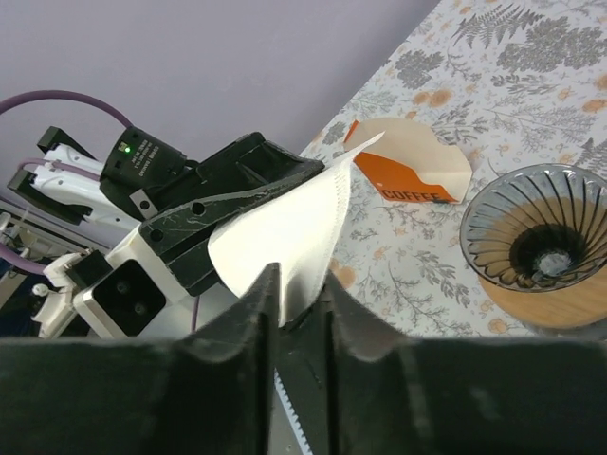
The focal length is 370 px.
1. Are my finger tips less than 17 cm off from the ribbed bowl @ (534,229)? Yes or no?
No.
